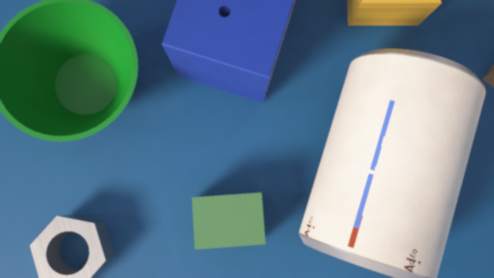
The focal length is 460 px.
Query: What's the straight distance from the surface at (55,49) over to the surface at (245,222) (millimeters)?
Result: 157 millimeters.
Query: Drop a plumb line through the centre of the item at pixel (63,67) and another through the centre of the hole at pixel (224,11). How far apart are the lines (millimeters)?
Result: 92 millimeters.
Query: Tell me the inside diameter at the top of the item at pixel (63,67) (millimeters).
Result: 76 millimeters.
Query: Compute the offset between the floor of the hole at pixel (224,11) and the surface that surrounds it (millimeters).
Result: 8 millimeters.
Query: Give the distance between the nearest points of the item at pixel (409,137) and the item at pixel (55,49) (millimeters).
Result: 110 millimeters.
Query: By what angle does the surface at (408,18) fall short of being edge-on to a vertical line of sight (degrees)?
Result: 0°.
